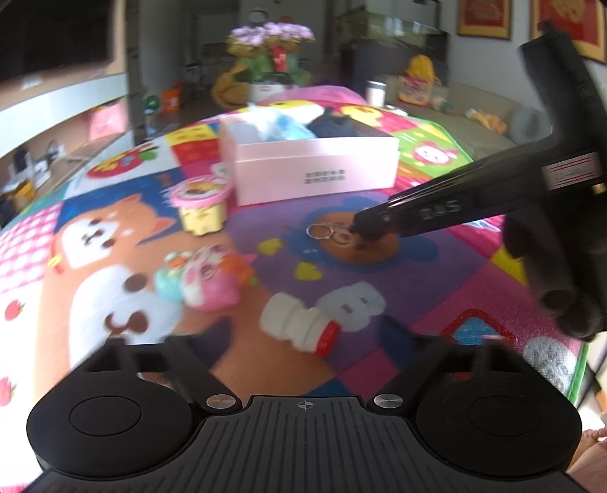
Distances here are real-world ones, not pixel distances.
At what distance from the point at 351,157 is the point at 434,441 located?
0.993 ft

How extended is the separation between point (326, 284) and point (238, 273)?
0.225ft

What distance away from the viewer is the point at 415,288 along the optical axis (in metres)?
0.21

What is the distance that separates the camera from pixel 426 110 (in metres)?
1.64

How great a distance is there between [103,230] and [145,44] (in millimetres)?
3977

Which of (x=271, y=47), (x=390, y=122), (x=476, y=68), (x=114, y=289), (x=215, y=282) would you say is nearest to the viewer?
(x=215, y=282)

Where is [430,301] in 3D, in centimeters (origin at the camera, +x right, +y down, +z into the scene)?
(9.6, 3.9, 19.8)

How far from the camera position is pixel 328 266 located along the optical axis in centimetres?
22.7

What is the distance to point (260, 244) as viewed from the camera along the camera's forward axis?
0.810ft

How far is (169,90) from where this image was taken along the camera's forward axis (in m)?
3.48

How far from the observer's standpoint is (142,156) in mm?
419

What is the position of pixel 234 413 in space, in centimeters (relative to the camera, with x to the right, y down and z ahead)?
(-1.6, 3.8, 5.6)

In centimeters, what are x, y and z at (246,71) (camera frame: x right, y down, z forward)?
(-28.1, -86.8, 116.2)

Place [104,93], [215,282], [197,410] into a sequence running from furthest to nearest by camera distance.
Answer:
[104,93] → [215,282] → [197,410]

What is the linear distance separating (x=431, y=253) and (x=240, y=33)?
4.691 ft

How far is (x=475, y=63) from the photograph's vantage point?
1677 mm

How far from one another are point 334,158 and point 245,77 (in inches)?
48.07

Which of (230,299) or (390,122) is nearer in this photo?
(230,299)

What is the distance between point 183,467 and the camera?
37 millimetres

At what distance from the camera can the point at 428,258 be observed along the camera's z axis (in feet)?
0.78

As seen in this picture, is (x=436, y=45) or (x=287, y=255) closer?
(x=287, y=255)

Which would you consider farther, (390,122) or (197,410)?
(390,122)

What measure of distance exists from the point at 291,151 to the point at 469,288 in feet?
0.71
